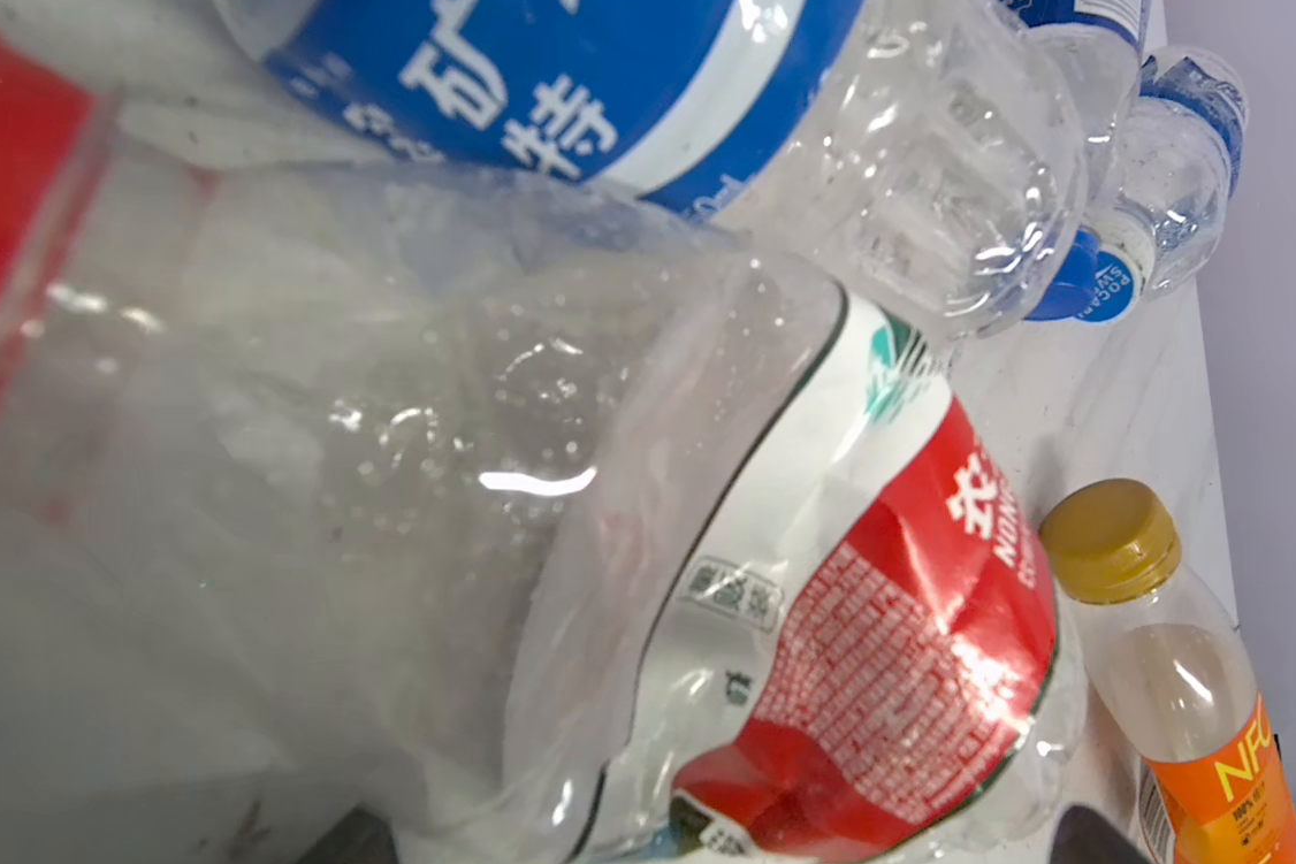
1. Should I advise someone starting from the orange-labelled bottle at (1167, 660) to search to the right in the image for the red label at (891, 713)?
no
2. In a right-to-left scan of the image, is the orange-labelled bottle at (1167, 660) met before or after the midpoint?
before
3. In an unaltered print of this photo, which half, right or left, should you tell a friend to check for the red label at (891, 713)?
right
